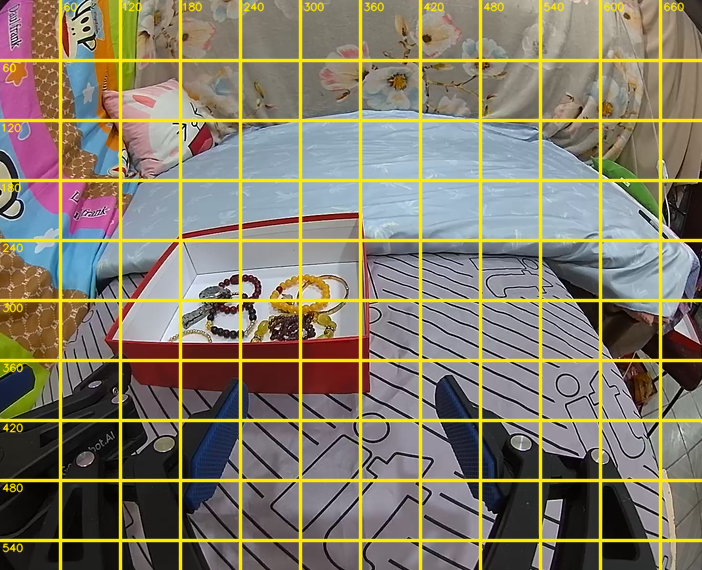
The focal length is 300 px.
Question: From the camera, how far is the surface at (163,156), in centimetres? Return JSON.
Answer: {"estimate_cm": 72.2}

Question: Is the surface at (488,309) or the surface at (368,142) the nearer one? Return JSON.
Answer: {"estimate": "surface at (488,309)"}

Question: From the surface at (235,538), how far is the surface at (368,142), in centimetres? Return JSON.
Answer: {"estimate_cm": 81.2}

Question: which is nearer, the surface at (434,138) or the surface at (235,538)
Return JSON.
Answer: {"estimate": "surface at (235,538)"}

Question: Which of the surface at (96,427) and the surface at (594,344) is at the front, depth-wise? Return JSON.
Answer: {"estimate": "surface at (96,427)"}

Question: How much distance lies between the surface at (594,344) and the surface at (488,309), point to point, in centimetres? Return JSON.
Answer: {"estimate_cm": 13.0}

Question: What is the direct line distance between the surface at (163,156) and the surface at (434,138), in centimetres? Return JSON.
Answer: {"estimate_cm": 79.1}

